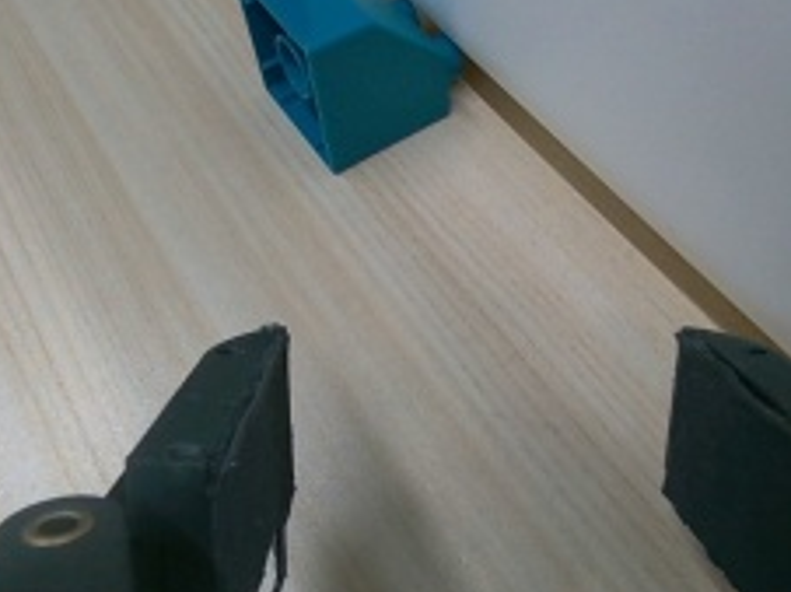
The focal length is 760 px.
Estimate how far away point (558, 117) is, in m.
0.140
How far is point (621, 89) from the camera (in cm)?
12.0
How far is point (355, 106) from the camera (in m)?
0.147
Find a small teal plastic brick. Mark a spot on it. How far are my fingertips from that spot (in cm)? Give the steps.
Where the fingertips would meet: pixel (474, 391), depth: about 11.2 cm
Small teal plastic brick: pixel (358, 71), depth: about 14.1 cm
Forward = object depth - fingertip depth = 14.1 - 11.2 = 2.9 cm
Right of the fingertips: about -1.9 cm
Down from the fingertips: about -5.7 cm
Total distance = sqrt(forward^2 + right^2 + down^2) = sqrt(2.9^2 + (-1.9)^2 + (-5.7)^2) = 6.7 cm
